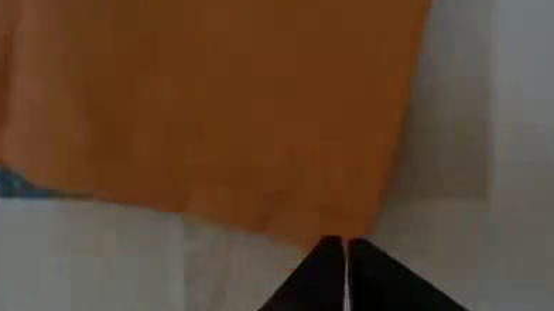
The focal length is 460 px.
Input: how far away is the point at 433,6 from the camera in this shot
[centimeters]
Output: About 12.4 centimeters.
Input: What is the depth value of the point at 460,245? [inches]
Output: About 4.9 inches.
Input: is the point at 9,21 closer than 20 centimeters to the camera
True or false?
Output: True.
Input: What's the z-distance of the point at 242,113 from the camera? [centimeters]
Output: About 13.1 centimeters.
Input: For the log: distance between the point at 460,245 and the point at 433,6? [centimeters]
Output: About 6.6 centimeters.
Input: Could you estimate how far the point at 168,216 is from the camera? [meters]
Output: About 0.140 meters.
